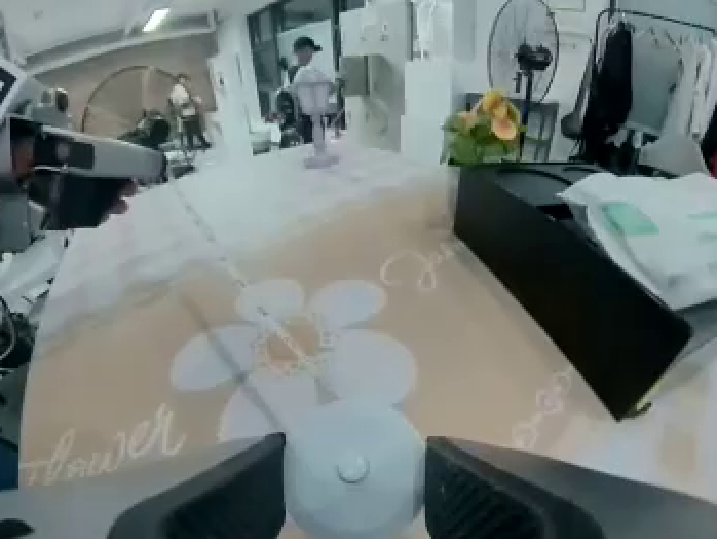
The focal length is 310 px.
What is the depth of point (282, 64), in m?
4.519
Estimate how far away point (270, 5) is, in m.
3.968
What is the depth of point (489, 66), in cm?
233.4
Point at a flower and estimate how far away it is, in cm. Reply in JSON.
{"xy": [294, 350], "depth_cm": 22.6}
